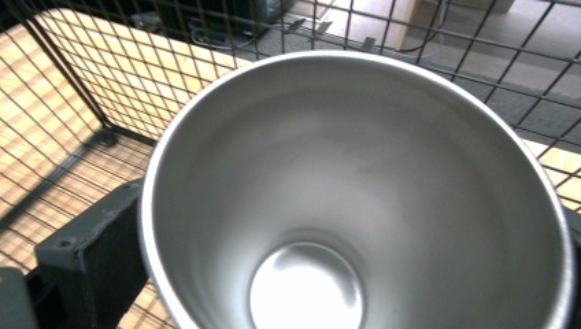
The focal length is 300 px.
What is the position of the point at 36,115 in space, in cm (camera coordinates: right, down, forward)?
(-23.8, -4.5, 27.7)

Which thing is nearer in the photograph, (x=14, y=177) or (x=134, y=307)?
(x=134, y=307)

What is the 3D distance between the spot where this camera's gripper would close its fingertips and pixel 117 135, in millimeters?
216

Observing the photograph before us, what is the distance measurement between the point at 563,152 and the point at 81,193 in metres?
0.380

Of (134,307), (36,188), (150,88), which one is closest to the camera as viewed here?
(134,307)

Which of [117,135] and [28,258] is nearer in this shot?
[28,258]

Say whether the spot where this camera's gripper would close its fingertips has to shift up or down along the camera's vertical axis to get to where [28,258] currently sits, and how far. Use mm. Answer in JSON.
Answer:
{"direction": "down", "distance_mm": 56}

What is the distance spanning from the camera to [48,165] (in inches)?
9.56

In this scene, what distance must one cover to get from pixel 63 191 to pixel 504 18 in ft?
6.538

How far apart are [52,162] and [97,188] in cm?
5.1

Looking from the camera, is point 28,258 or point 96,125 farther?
point 96,125

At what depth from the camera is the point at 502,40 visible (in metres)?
1.426

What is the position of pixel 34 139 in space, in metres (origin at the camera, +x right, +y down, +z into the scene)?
(-0.224, -0.022, 0.260)

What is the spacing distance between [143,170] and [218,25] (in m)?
1.315

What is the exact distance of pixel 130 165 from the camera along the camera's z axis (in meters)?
0.238

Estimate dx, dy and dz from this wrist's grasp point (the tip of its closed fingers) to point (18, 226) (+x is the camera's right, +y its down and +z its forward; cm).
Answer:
(-20.1, 3.8, 9.7)

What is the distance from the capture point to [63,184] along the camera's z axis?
0.229 m

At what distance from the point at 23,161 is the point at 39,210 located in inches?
2.32

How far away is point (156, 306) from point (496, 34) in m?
1.834

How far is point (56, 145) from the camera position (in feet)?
0.831

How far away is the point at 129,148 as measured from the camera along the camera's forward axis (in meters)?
0.247

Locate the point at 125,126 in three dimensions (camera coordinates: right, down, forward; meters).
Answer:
(-0.147, -0.034, 0.266)

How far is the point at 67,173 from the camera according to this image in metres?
0.235

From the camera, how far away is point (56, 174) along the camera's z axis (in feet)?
0.765

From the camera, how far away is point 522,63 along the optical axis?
132.8 centimetres

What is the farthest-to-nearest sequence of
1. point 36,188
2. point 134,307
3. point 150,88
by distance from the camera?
1. point 150,88
2. point 36,188
3. point 134,307
